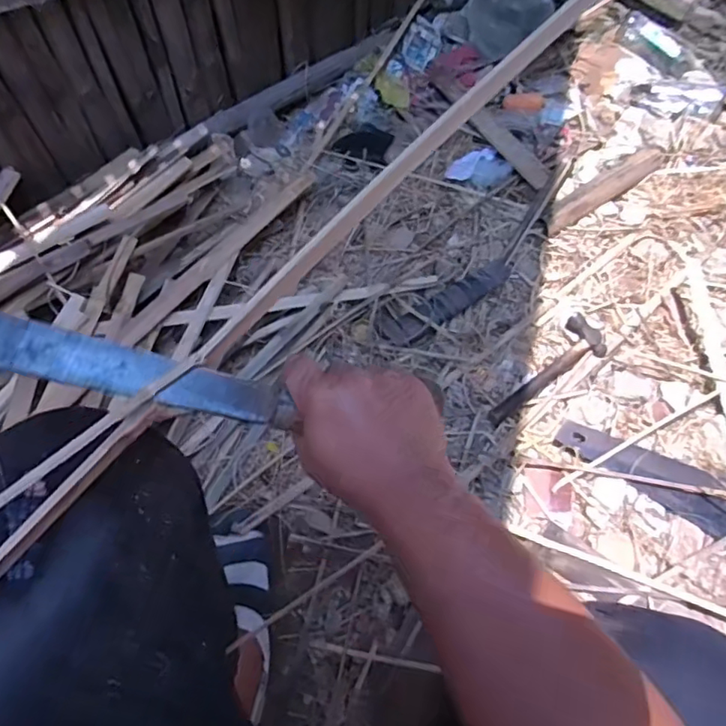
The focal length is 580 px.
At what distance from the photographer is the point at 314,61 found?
47.10 inches

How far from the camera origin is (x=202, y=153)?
1009mm

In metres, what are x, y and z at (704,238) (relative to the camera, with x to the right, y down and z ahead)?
(0.608, -0.222, 1.032)

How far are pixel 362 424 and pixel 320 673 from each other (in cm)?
48.2

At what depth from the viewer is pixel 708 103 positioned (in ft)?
3.995

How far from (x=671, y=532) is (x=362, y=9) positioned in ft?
3.769

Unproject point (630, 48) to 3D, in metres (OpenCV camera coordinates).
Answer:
(0.600, -0.706, 1.302)

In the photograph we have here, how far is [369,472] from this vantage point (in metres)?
0.358

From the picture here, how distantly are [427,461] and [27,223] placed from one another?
792 millimetres

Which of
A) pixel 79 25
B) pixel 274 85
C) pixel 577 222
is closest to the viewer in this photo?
pixel 79 25

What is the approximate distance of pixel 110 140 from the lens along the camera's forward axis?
37.80 inches

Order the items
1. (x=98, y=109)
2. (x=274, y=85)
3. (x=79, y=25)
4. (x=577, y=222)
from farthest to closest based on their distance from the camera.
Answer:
(x=274, y=85) → (x=577, y=222) → (x=98, y=109) → (x=79, y=25)

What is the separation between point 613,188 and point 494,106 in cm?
31.3

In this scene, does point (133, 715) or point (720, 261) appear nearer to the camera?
point (133, 715)

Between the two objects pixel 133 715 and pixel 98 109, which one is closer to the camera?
pixel 133 715

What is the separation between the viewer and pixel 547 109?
1192 millimetres

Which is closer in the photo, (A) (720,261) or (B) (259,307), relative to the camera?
(B) (259,307)

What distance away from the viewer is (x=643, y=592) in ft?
2.341

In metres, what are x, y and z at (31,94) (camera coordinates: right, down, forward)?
(-0.484, -0.391, 0.845)

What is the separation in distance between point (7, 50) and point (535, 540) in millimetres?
964

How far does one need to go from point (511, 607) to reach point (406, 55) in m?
1.246

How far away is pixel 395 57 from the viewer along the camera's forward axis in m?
1.263

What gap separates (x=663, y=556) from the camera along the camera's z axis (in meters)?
0.765
